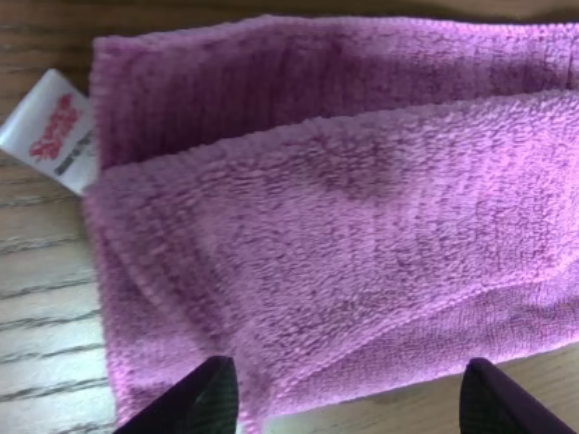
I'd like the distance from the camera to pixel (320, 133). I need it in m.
0.116 m.
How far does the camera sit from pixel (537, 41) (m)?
0.146 m.
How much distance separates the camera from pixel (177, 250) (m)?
0.111 m.
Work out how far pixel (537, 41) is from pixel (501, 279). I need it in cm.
8.3 cm.
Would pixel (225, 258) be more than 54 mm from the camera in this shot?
Yep.
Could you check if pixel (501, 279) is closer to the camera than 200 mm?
Yep.
